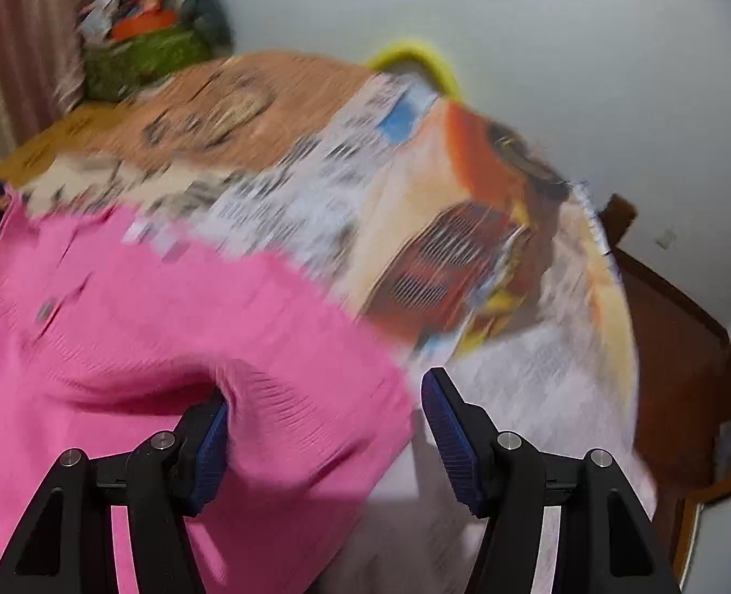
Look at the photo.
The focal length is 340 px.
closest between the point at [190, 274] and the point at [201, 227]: the point at [190, 274]
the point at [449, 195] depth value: 35 centimeters
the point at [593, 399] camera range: 15 centimeters
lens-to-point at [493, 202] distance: 35 centimeters
